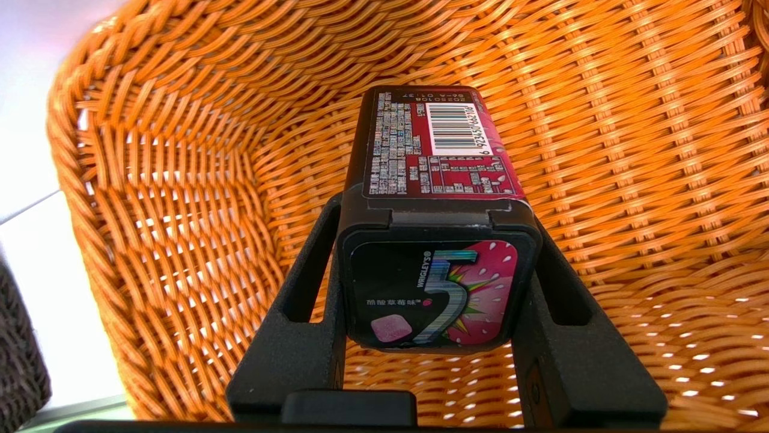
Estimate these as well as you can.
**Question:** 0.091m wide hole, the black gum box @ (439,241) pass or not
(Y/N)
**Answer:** Y.

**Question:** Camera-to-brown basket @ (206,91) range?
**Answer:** Its depth is about 0.175m.

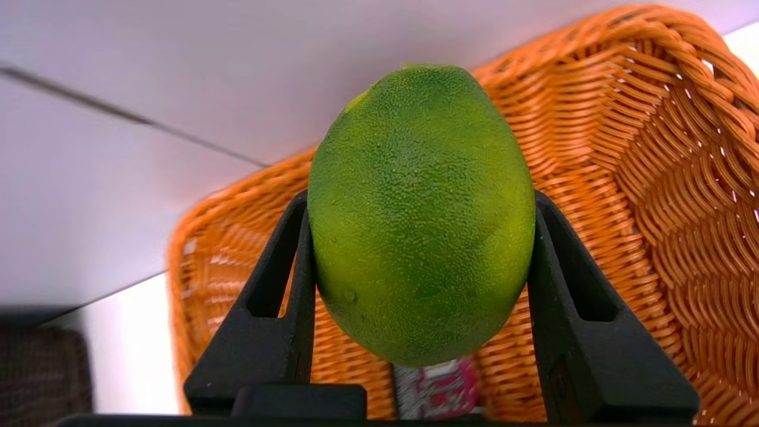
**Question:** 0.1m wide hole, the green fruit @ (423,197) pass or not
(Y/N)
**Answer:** Y.

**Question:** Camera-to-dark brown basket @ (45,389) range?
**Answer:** Its depth is about 0.343m.

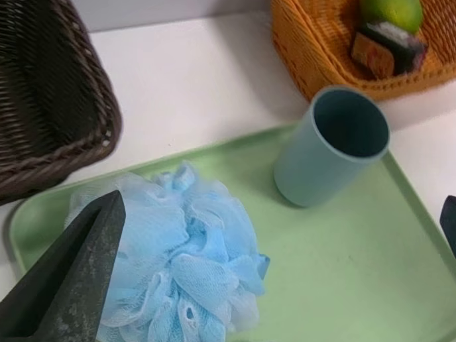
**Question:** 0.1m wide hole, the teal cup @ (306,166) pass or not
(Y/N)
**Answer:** Y.

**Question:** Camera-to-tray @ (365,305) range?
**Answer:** Its depth is about 0.401m.

